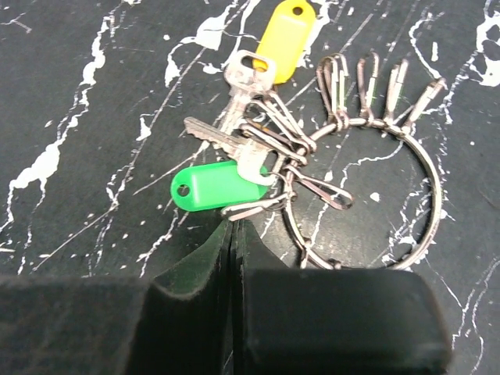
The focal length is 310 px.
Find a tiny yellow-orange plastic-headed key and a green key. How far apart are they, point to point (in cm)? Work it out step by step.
Tiny yellow-orange plastic-headed key: pixel (292, 19), depth ≈ 16.0 cm
Green key: pixel (207, 187), depth ≈ 15.1 cm
Difference across the image ≈ 9.8 cm
Depth difference = 16.0 - 15.1 = 0.9 cm
Total distance = √(difference across the image² + depth difference²) = √(9.8² + 0.9²) = 9.8 cm
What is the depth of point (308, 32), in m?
0.162
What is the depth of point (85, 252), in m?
0.148
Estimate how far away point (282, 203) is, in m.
0.155
